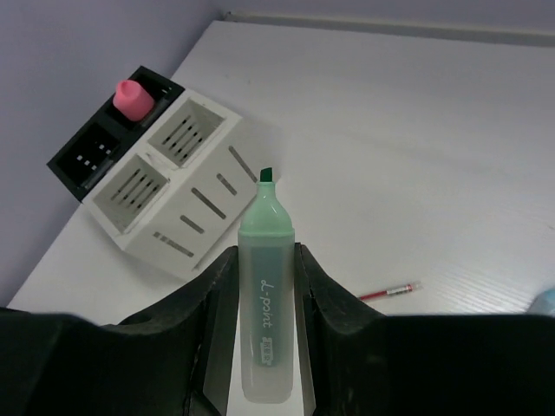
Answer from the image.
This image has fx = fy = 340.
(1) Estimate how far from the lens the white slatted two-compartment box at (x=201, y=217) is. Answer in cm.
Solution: 40
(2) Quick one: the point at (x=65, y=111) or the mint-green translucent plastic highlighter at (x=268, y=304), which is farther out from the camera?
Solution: point at (x=65, y=111)
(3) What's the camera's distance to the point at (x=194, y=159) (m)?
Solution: 0.36
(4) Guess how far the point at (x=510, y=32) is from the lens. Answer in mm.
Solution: 481
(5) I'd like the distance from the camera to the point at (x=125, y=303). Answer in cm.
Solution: 47
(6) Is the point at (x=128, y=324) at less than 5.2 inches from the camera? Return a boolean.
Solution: True
